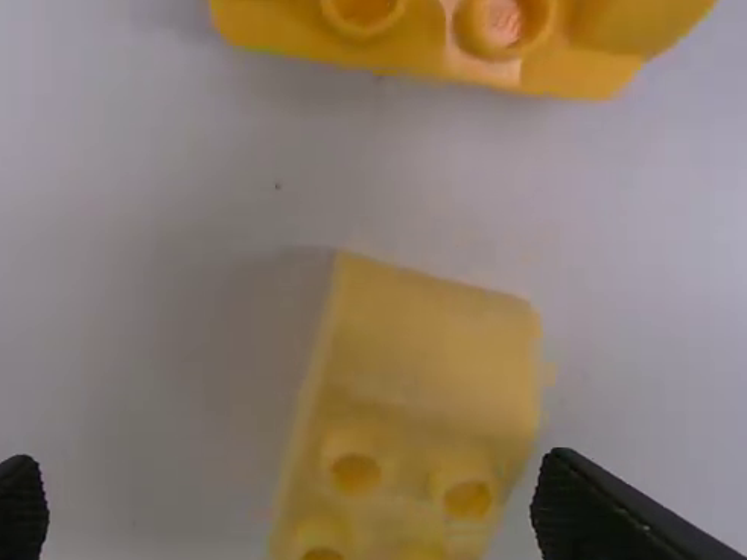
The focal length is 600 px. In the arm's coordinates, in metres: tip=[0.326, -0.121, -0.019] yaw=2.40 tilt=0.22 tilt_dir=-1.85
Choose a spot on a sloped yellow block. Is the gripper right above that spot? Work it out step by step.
Sloped yellow block: pixel (413, 404)
Going straight down, the gripper lands at: (291, 486)
Gap right in the picture ≈ 0.018 m
Gap up in the picture ≈ 0.019 m
Picture right, in the arm's axes = (cos(yaw), sin(yaw)) = (cos(2.40), sin(2.40)) = (-0.737, 0.675)
Picture up, in the arm's axes = (-sin(yaw), cos(yaw)) = (-0.675, -0.737)
Move = gap right * picture right + gap up * picture up = 0.018 * (-0.737, 0.675) + 0.019 * (-0.675, -0.737) = (-0.026, -0.002) m
New position = tip + move = (0.326, -0.121) + (-0.026, -0.002) = (0.300, -0.123) m
Distance to move = sqrt((-0.026)^2 + (-0.002)^2) = 0.026 m
Lined up (within 0.02 m)? 0.026 >= 0.02, so no
